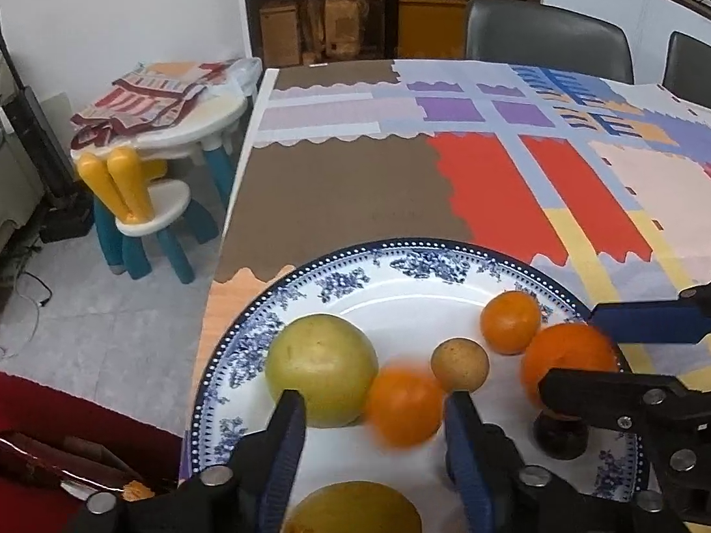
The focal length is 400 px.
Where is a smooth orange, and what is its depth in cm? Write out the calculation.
Pixel: (403, 402)
Opposite edges: (396, 447), (412, 365)
Size in pixels = sqrt((412 - 396)**2 + (447 - 365)**2) = 84 px
Actual size ~ 3.4 cm
Depth = focal length * actual size / size in pixels = 400 * 3.4 / 84 = 16.2 cm
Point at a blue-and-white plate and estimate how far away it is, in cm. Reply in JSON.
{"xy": [413, 293], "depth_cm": 22.0}
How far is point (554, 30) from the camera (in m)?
0.534
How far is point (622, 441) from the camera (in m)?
0.157
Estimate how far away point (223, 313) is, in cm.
21.5
